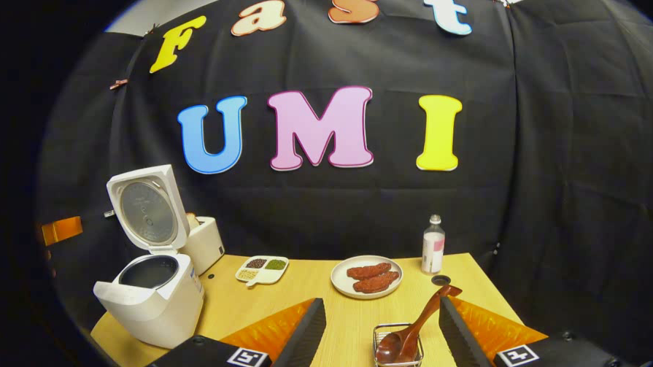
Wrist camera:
Q1. Could you estimate how far the plate located at (343, 278) is from the camera?
[a] 187.8 cm
[b] 108.4 cm
[c] 62.5 cm
A1. [c]

Q2. How far do you reckon the divided dish located at (264, 270) is from the chopstick holder located at (398, 361)?
[a] 253.3 cm
[b] 118.0 cm
[c] 54.9 cm
[d] 25.6 cm
A2. [c]

Q3. From this vantage point, how far off is the spot at pixel (201, 195)?
[a] 41.5 cm
[b] 9.3 cm
[c] 87.9 cm
[d] 19.6 cm
A3. [c]

Q4. What's the distance from my viewpoint to the chopstick holder located at (398, 361)?
[a] 11.5 cm
[b] 24.6 cm
A4. [b]

Q5. I need the actual distance from the spot at pixel (201, 195) to the bottle located at (433, 244), not the on-screen one.
[a] 88.2 cm
[b] 44.1 cm
[c] 11.0 cm
[d] 22.1 cm
A5. [a]

